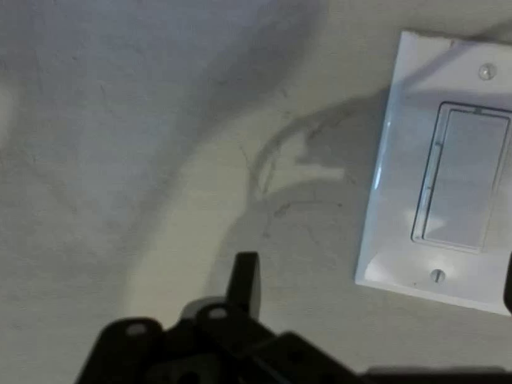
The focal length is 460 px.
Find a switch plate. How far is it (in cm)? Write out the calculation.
Pixel: (476, 91)
Endpoints: (443, 301), (493, 43)
Size in pixels = sqrt((493 - 443)^2 + (301 - 43)^2) = 263 px
Physical size: about 12.1 cm
Distance from the camera = focal length * physical size / size in pixels = 460 * 12.1 / 263 = 21.2 cm
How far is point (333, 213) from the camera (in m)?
0.233
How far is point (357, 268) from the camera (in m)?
0.236
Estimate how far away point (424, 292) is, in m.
0.230
